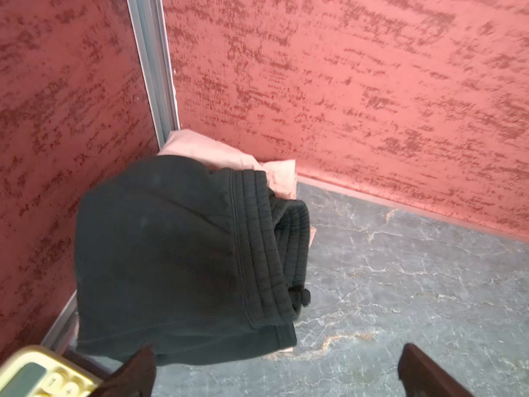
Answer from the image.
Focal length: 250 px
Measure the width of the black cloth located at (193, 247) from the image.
About 24.8 centimeters.
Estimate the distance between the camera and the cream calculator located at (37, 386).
About 23.8 centimeters.
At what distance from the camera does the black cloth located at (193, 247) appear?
About 25.6 centimeters.
